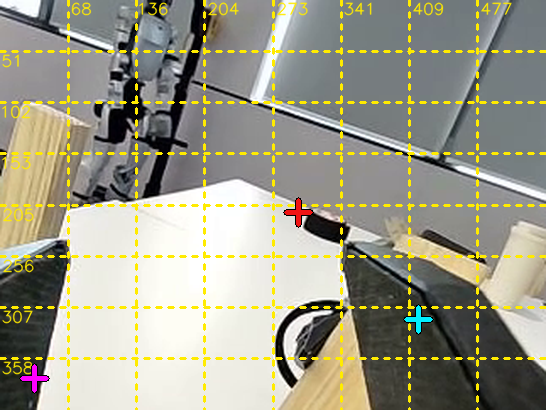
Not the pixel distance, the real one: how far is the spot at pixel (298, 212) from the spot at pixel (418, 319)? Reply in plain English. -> It comes to 120.2 centimetres.
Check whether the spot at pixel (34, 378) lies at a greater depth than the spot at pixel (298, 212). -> no
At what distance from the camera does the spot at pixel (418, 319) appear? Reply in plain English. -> Around 7.3 centimetres.
